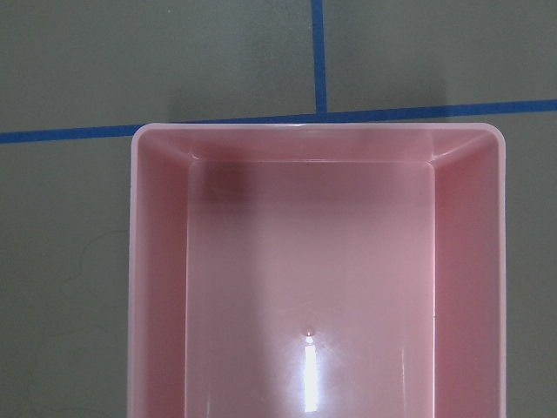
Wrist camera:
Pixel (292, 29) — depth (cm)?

37.2

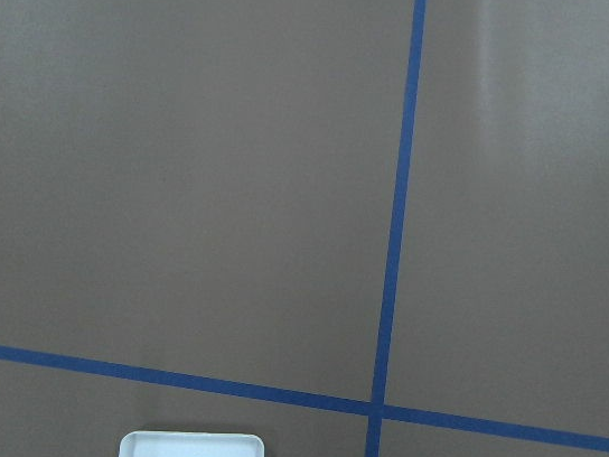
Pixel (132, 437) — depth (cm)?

39.2

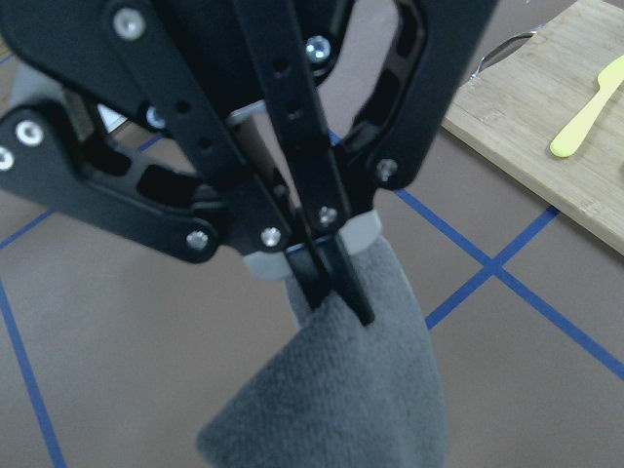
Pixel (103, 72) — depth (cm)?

9.2

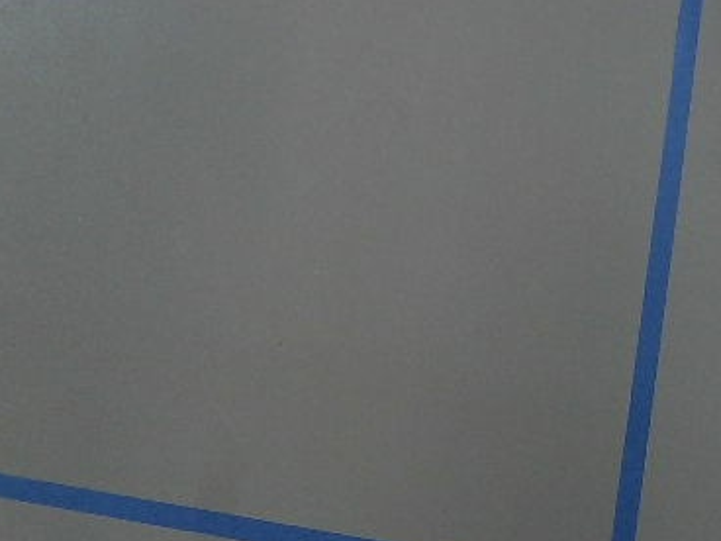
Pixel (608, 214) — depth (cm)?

41.2

